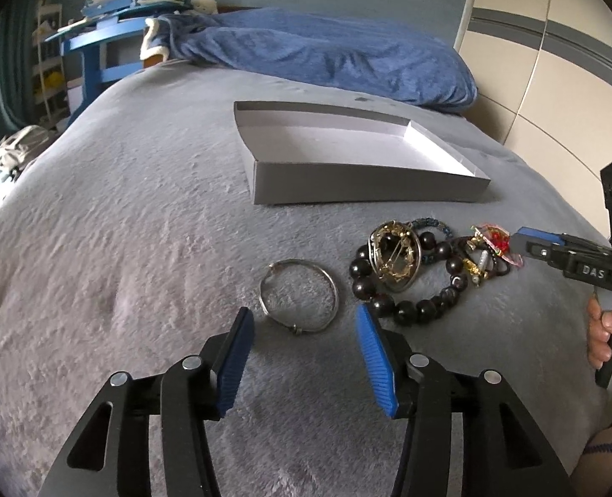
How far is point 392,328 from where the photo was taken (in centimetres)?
13.6

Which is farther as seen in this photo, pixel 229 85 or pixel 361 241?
pixel 229 85

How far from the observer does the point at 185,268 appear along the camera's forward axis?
0.463 ft

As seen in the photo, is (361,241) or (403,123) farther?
(403,123)

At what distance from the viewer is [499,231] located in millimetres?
235

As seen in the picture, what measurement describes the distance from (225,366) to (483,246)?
245 mm

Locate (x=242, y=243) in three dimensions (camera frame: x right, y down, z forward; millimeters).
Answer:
(-41, -3, 164)

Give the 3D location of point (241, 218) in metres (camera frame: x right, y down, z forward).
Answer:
(-0.046, -0.022, 0.181)

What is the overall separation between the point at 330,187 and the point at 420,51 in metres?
1.09

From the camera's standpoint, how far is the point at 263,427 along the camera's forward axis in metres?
0.09

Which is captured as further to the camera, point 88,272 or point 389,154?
point 389,154

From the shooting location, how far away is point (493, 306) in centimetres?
15.7

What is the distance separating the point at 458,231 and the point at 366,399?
0.19 meters

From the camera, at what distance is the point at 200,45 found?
26.01 inches

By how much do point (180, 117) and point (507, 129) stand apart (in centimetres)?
173.3

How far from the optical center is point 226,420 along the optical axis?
0.09 m

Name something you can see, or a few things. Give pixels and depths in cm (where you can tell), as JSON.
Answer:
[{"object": "empty grey shallow box", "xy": [365, 189], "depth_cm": 20.9}, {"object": "black bead bracelet", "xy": [395, 284]}, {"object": "silver bangle", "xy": [299, 296]}, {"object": "blue desk", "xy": [96, 50]}, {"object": "rumpled blue blanket", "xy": [328, 57], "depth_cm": 77.1}]

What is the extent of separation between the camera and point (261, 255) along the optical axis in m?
0.16
